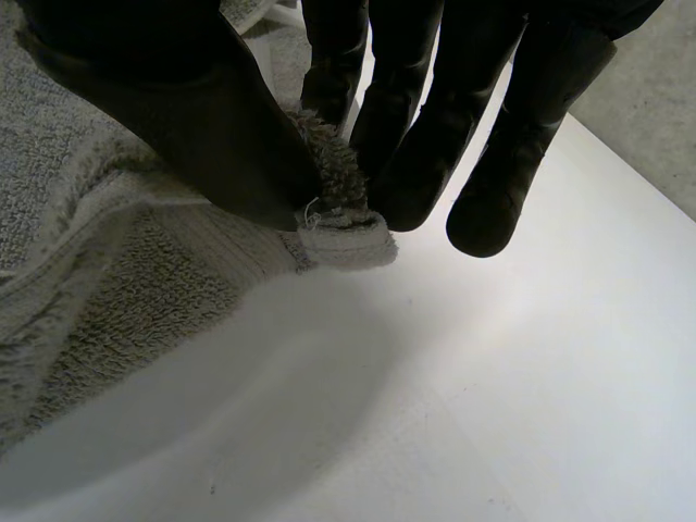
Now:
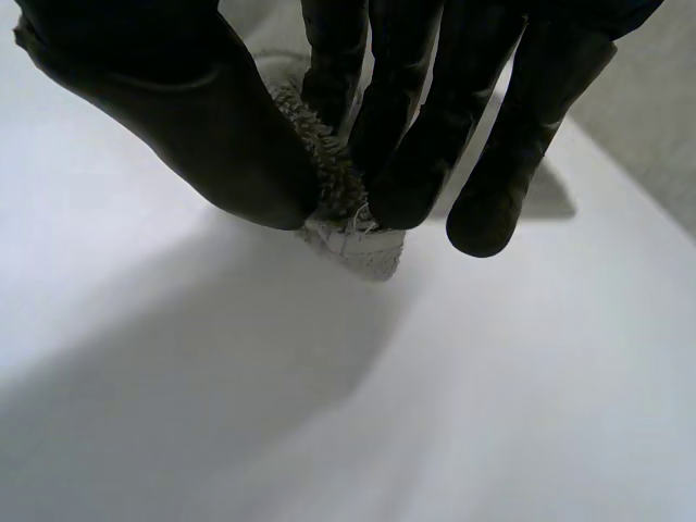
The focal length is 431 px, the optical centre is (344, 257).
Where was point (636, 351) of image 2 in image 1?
out of view
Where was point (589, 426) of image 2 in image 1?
out of view
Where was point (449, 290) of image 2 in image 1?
[624, 429]
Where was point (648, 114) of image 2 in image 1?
out of view
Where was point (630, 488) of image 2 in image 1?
out of view
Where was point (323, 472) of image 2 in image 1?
out of view
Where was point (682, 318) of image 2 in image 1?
out of view
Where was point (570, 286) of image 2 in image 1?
out of view
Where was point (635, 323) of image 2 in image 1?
out of view
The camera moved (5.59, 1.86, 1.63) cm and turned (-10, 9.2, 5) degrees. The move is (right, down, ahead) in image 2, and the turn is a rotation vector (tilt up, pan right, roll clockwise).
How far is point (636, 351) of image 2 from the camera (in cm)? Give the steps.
Match in image 1: out of view, so can't triangulate
Estimated depth ~ 30.5 cm
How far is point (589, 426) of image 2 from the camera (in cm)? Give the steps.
Match in image 1: out of view, so can't triangulate
Estimated depth ~ 23.6 cm
